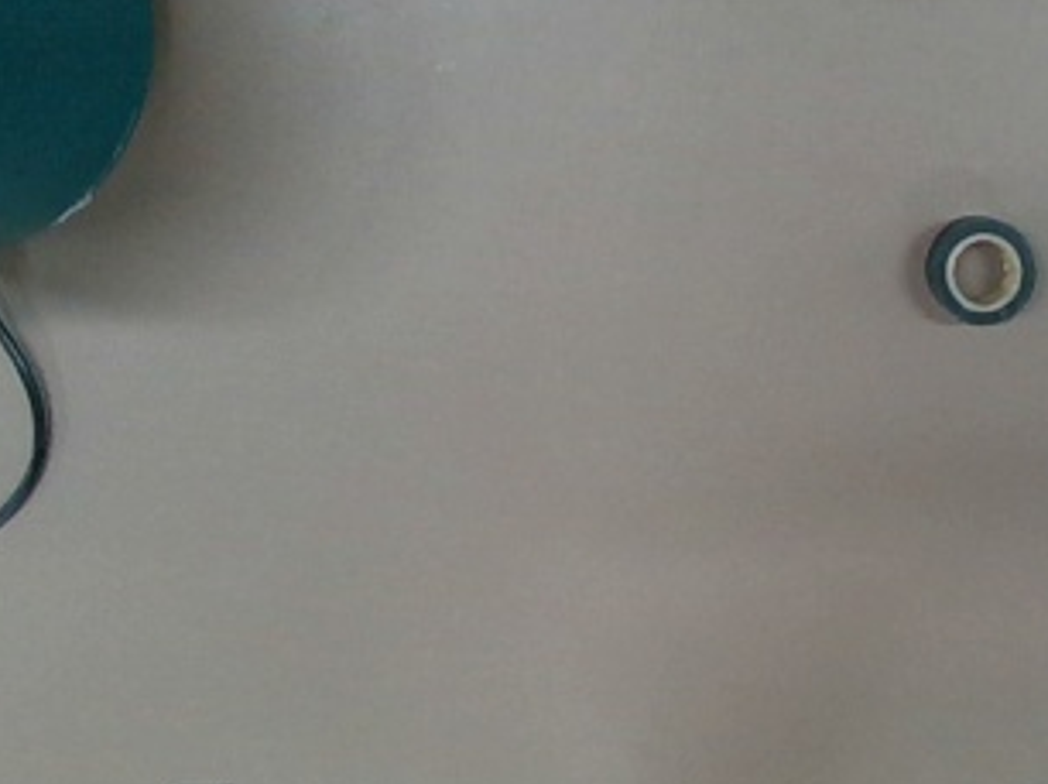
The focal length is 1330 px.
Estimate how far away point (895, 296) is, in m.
0.677
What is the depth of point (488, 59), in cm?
64.6
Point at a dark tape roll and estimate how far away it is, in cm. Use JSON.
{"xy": [981, 299], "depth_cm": 67.6}
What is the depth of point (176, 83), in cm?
64.6
